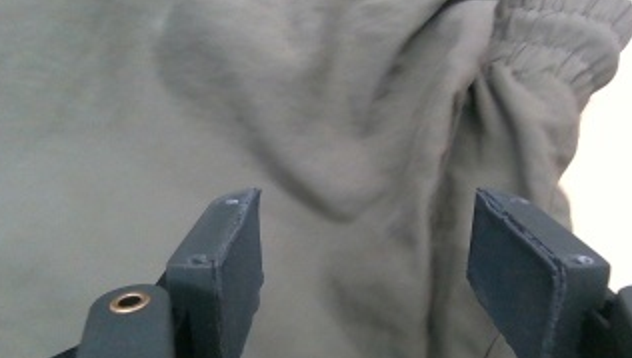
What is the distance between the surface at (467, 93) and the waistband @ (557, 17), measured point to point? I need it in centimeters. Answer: 5.2
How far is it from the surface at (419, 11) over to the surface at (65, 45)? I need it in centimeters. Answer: 12.8
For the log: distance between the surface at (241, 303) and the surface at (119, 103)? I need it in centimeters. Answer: 10.8
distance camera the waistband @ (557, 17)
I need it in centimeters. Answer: 15.0
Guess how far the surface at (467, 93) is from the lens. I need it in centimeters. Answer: 13.2
